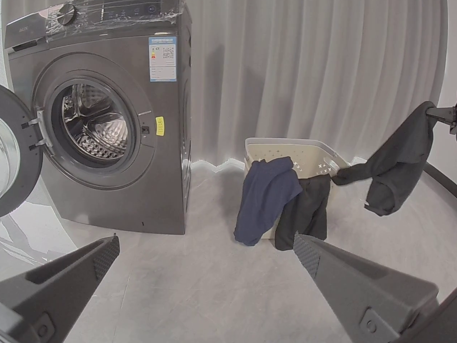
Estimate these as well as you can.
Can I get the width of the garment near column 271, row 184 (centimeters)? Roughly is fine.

15 cm.

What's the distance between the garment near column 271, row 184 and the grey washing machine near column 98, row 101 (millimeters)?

784 mm.

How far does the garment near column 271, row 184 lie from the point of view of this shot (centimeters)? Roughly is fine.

52 cm.

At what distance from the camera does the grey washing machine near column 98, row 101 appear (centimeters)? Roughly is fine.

77 cm.

